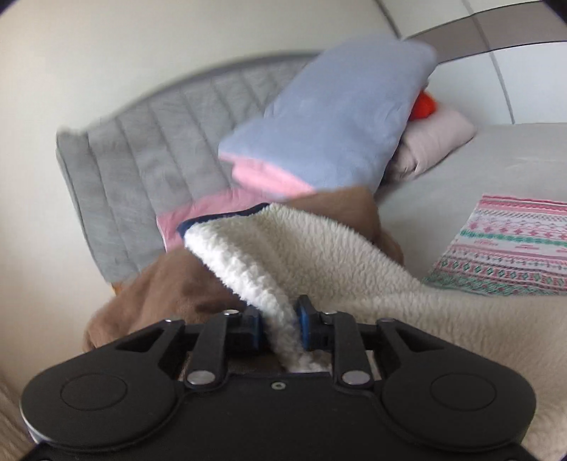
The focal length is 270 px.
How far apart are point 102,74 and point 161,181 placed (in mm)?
577

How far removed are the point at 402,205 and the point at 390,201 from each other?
2.24 inches

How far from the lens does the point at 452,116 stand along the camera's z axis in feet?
2.334

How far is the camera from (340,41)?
120.6 cm

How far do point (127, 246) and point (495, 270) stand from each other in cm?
94.1

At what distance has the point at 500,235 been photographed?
27.0 centimetres

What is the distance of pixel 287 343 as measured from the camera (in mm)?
111

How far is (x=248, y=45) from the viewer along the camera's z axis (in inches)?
38.08

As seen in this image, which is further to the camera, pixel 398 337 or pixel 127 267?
pixel 127 267

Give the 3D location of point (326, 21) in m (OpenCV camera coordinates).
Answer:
(0.301, -1.316, 1.159)

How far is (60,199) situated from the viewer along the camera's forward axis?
0.760 metres

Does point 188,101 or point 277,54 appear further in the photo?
point 277,54

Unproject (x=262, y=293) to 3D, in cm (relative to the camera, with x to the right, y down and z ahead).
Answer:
(-0.7, 2.5, 12.4)

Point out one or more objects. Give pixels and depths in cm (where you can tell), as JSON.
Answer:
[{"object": "grey headboard", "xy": [141, 163], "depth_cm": 77.8}, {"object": "cream fleece jacket", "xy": [283, 255]}]

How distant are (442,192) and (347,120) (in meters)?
0.270

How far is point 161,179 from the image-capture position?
0.794 meters

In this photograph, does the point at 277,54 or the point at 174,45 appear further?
the point at 277,54

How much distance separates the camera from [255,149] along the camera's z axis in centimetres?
64.3
